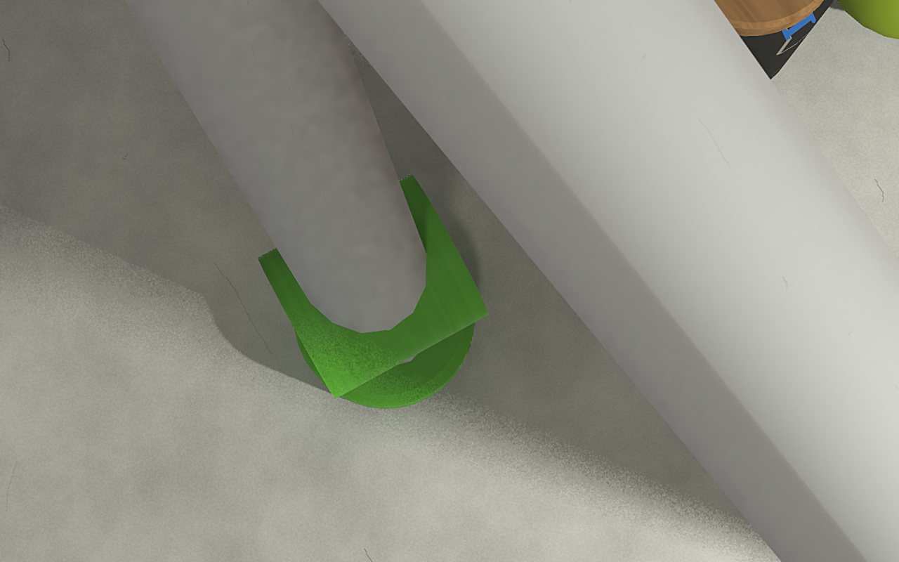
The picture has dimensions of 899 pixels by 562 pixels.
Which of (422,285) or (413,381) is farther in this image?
(413,381)

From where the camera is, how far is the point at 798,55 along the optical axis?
0.894 metres

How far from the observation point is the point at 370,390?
84.6cm

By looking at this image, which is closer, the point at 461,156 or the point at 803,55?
the point at 461,156

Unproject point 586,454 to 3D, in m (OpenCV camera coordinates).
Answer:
(0.054, 0.069, 0.878)

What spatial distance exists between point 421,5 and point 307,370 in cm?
62.1

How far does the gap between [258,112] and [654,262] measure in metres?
0.226

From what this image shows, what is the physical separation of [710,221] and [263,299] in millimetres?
608

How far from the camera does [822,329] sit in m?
0.299

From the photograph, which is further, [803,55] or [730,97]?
[803,55]

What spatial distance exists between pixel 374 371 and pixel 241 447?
0.557 feet

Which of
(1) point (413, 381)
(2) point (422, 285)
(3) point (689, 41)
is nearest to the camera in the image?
(3) point (689, 41)

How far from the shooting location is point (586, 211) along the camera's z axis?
284mm

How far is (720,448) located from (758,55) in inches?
19.77

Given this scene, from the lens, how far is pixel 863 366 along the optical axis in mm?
303

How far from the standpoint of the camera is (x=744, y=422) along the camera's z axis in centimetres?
30.5

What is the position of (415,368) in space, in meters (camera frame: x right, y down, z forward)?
(-0.013, 0.033, 0.847)

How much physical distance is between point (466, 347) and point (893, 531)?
53.7cm

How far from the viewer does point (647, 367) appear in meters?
0.304

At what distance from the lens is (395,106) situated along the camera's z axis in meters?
0.892

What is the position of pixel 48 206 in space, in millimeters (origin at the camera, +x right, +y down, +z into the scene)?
(-161, -30, 888)

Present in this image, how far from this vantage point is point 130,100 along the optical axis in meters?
0.892

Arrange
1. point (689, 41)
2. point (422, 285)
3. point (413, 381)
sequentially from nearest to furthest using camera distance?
point (689, 41), point (422, 285), point (413, 381)
